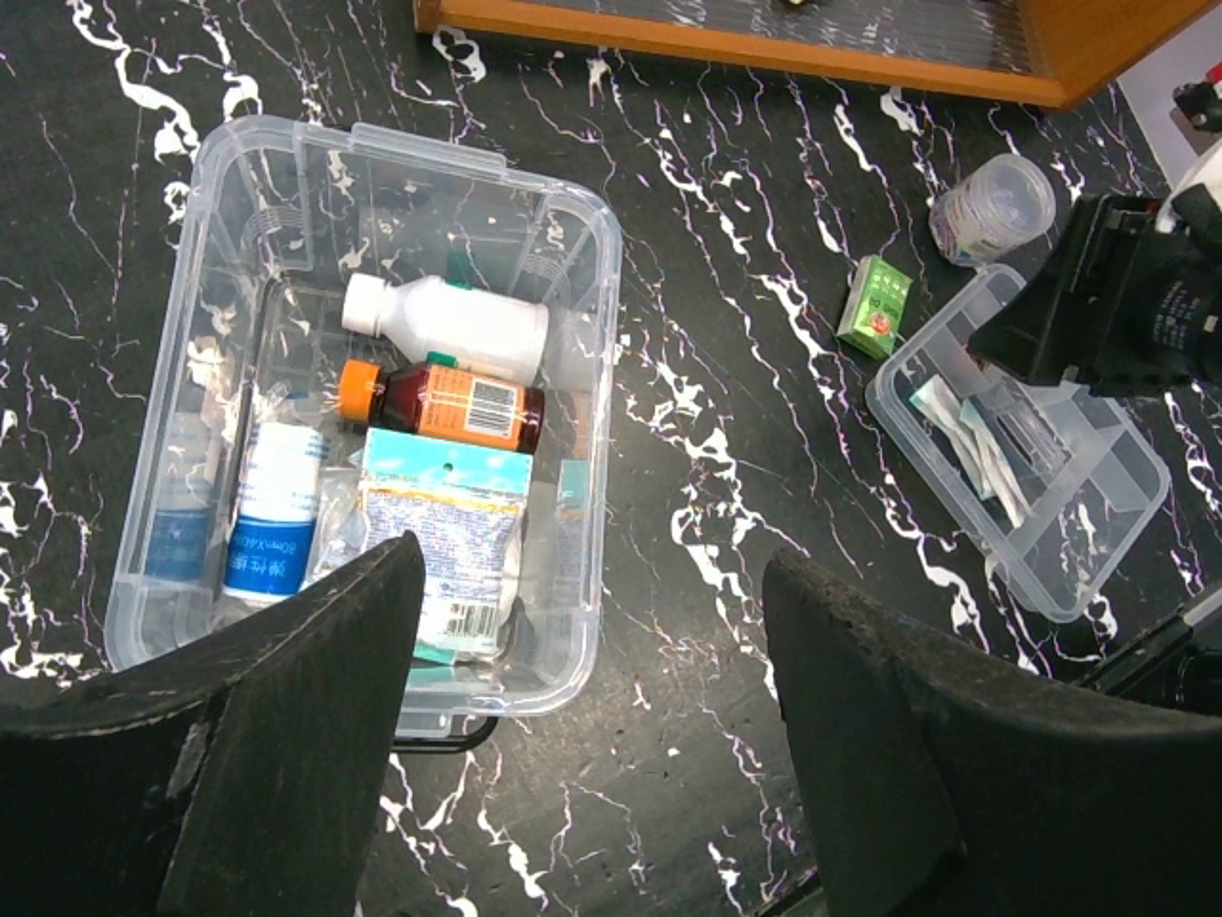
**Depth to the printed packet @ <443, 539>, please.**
Its depth is about 35.0 centimetres.

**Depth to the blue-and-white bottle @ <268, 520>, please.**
Its depth is about 33.4 centimetres.

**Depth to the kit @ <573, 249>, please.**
Its depth is about 33.7 centimetres.

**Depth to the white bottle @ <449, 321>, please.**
Its depth is about 36.9 centimetres.

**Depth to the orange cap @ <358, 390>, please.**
Its depth is about 35.9 centimetres.

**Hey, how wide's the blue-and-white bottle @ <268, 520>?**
I'd say 3.3 centimetres.

